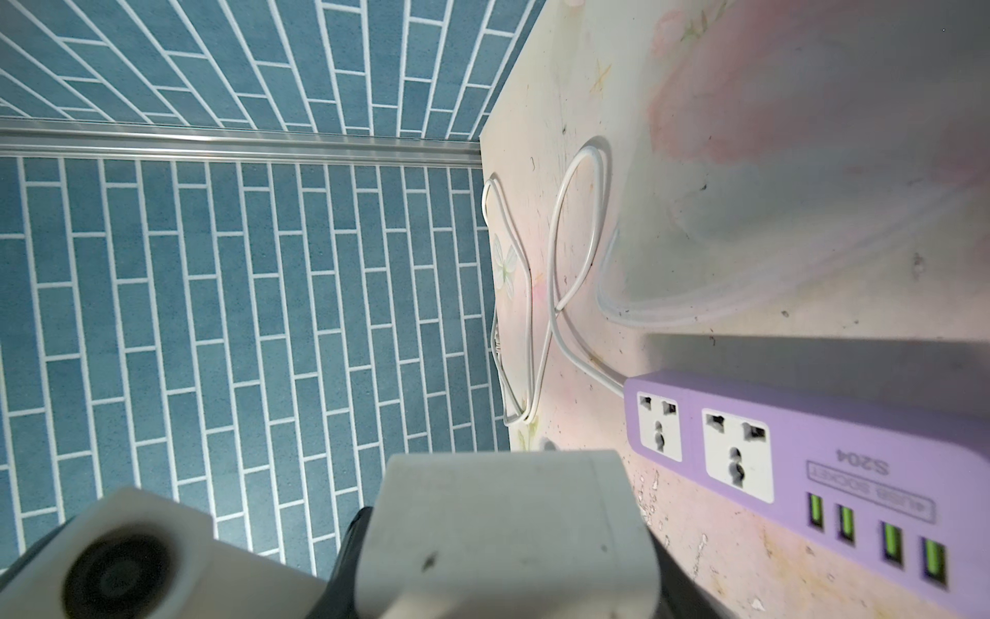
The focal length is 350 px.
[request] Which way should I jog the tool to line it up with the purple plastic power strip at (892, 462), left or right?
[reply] right
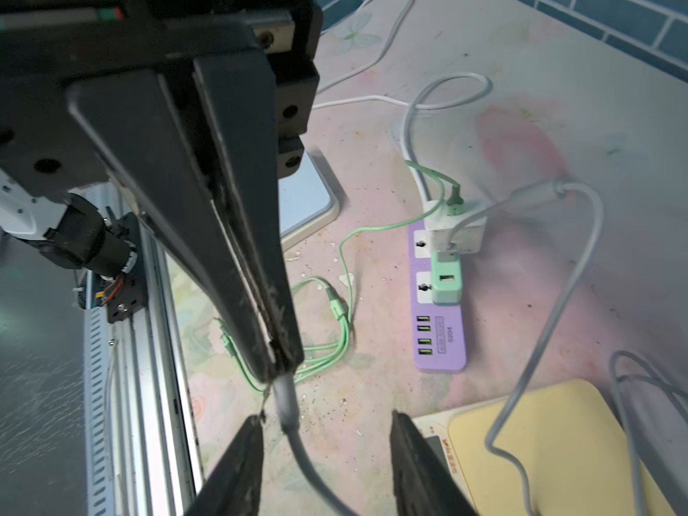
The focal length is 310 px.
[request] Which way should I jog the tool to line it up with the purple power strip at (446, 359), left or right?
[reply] right
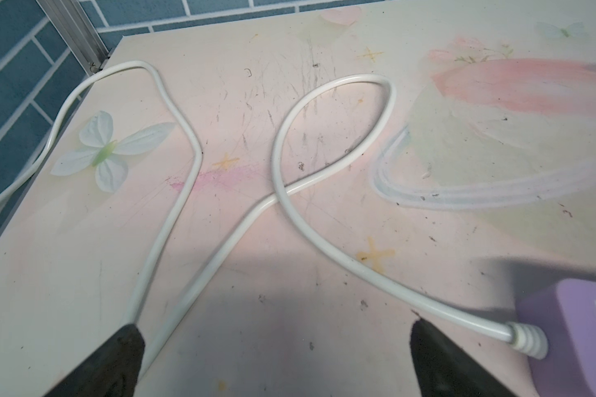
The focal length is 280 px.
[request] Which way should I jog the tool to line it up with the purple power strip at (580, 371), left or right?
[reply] right
